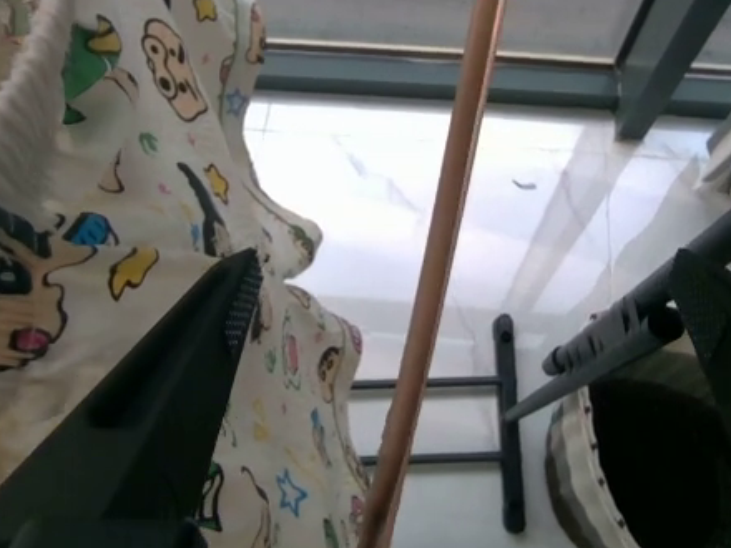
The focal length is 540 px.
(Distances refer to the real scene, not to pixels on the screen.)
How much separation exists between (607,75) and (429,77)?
1.297 ft

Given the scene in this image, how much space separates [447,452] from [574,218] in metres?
0.544

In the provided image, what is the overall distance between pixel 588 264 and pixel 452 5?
0.589m

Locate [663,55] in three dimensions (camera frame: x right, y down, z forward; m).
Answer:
(0.571, -0.420, 0.976)

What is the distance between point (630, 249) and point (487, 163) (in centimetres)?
35.0

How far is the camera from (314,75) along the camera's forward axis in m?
1.154

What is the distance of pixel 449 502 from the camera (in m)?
0.990

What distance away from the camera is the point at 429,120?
1172 mm

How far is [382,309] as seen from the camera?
3.501 feet

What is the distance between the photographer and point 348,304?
42.36 inches

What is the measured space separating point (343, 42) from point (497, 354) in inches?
28.87

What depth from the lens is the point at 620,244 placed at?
1.072 metres

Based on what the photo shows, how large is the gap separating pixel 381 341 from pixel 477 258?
0.258 metres

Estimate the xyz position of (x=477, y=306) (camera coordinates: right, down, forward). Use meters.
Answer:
(0.225, 0.064, 1.062)

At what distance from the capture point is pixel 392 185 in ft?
3.715

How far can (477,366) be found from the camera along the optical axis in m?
1.036

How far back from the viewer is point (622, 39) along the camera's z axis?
3.614 feet

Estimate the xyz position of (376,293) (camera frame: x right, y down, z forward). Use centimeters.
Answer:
(2.4, 3.7, 107.7)
